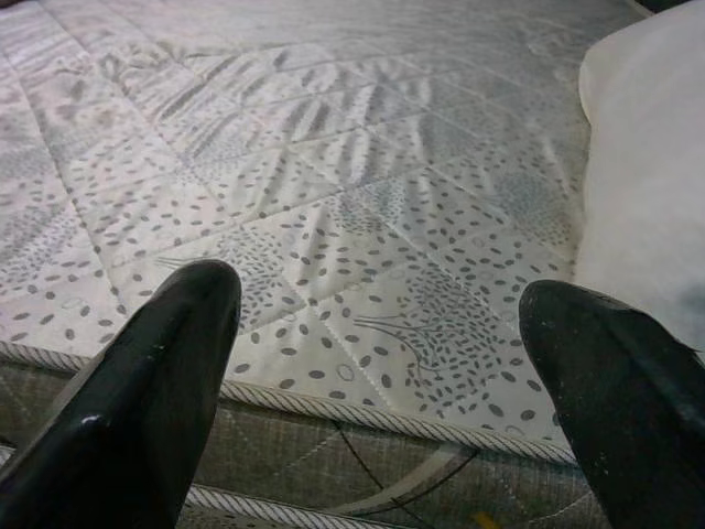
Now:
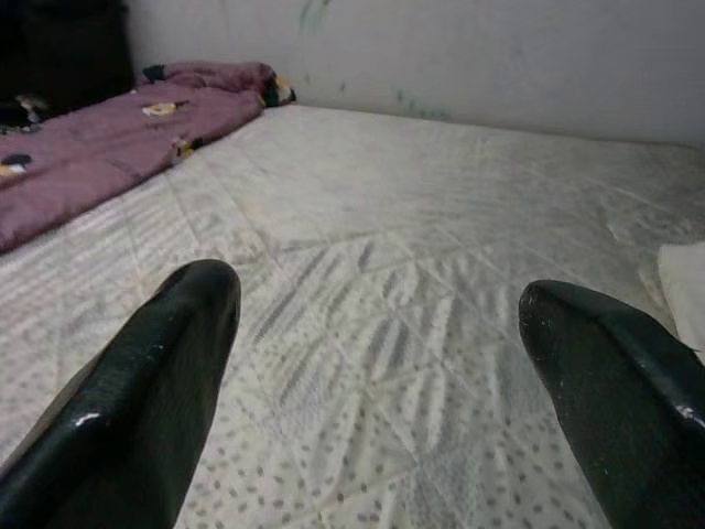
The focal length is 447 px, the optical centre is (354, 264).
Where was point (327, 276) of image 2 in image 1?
[240, 73]
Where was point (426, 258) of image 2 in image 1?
[346, 60]
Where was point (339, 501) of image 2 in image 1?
[262, 218]
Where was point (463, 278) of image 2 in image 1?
[384, 74]
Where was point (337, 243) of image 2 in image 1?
[250, 51]
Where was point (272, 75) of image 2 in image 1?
out of view
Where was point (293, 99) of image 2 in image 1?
out of view
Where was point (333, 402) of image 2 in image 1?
[251, 155]
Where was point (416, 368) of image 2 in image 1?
[339, 131]
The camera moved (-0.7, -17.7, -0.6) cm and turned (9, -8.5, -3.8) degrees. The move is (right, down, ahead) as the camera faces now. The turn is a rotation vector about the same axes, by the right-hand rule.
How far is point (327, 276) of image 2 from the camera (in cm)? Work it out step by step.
Match in image 1: (240, 73)
Lens distortion: small
Corrected for the turn = (240, 73) rotated by (-9, 8.5, 3.8) degrees = (322, 150)
Disparity in y = 150 - 276 = -126 px
Pixels from centre = 150 - 264 = -114 px
Depth = (focal length × move down - pixels from centre × move ahead) / disparity = (447 × (-17.7) - (-114) × (-0.6)) / (-126) = (-7911.9 - 68.4) / (-126) = -7980.3 / (-126) = 63.3 cm
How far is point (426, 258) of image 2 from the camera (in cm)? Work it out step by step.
Match in image 1: (346, 60)
Lens distortion: small
Corrected for the turn = (346, 60) rotated by (-9, 8.5, 3.8) degrees = (422, 140)
Disparity in y = 140 - 258 = -118 px
Pixels from centre = 140 - 264 = -124 px
Depth = (focal length × move down - pixels from centre × move ahead) / disparity = (447 × (-17.7) - (-124) × (-0.6)) / (-118) = (-7911.9 - 74.4) / (-118) = -7986.3 / (-118) = 67.7 cm
